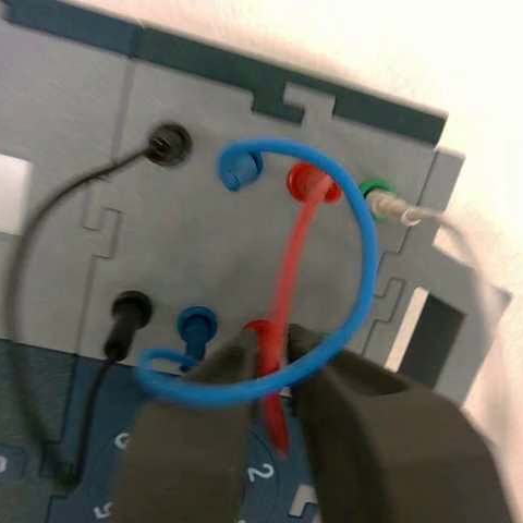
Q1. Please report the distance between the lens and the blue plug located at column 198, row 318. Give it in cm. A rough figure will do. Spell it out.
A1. Sixteen centimetres

